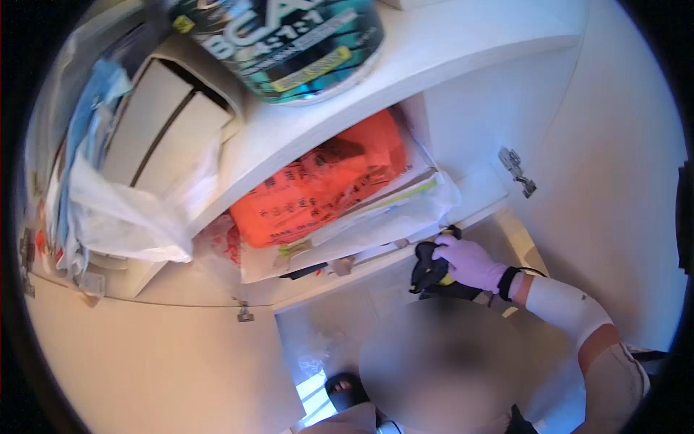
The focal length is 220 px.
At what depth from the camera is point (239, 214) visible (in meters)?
0.361

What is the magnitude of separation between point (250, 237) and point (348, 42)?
0.378 m

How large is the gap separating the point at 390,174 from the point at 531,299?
0.335m

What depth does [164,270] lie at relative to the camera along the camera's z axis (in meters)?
0.368

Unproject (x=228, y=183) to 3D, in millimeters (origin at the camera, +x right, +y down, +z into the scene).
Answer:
(-87, -24, 134)

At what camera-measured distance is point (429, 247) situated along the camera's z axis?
0.483m

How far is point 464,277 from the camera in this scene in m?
0.401

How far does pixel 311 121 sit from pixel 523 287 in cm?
41.6

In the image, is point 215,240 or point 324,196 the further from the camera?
point 215,240

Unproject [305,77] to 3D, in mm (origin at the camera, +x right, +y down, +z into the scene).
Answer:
(-24, -69, 92)

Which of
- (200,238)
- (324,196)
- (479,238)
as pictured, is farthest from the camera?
(479,238)

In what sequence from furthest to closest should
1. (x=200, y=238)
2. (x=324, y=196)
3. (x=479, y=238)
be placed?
(x=479, y=238) > (x=200, y=238) > (x=324, y=196)

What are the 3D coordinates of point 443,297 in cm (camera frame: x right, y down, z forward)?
(23.5, 21.0, 53.2)

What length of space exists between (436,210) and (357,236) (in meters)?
0.160

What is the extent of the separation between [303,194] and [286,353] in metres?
0.565

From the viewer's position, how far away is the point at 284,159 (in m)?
0.132

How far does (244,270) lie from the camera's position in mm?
463

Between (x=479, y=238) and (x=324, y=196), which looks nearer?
(x=324, y=196)

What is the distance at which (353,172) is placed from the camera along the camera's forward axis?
12.19 inches

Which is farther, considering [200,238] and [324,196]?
[200,238]

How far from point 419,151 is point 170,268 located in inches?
23.56

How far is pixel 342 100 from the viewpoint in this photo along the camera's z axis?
0.382 feet

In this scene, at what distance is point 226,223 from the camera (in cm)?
42.5
